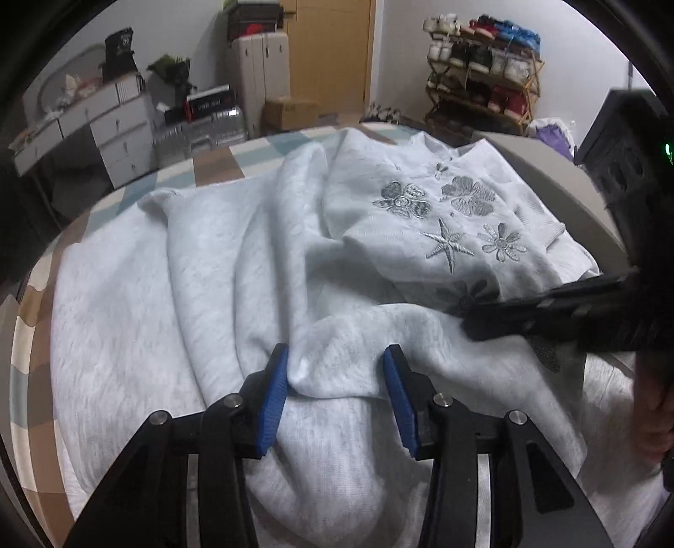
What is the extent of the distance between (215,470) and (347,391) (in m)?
0.070

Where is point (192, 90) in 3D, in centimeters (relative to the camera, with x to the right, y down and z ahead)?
(-95.2, -130.2, 110.8)

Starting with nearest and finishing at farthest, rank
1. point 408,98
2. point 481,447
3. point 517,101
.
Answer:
point 481,447, point 517,101, point 408,98

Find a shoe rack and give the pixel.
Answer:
[485,84]

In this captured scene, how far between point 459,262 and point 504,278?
0.032 m

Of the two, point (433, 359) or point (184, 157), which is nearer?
point (433, 359)

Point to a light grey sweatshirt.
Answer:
(236, 270)

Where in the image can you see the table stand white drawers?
[92,123]

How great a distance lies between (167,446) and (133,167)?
68.59 inches

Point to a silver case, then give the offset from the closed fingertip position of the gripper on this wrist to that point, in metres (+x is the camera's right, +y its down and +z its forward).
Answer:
(202, 131), offset (-0.691, -0.844, 0.878)

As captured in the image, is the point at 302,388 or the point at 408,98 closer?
the point at 302,388

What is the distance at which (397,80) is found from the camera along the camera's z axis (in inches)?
63.53

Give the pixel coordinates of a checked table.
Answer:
[219,165]

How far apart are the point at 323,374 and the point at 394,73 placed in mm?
2430

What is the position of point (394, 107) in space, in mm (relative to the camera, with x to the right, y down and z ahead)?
(490, -1577, 1803)

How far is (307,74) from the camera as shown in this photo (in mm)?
1580

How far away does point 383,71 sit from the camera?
5.477 ft

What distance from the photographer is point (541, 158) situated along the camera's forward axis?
0.355 meters

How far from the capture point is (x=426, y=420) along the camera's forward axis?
70mm

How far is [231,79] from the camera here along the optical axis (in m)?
1.108

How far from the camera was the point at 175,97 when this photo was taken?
1.076m

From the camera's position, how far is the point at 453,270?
0.130 meters
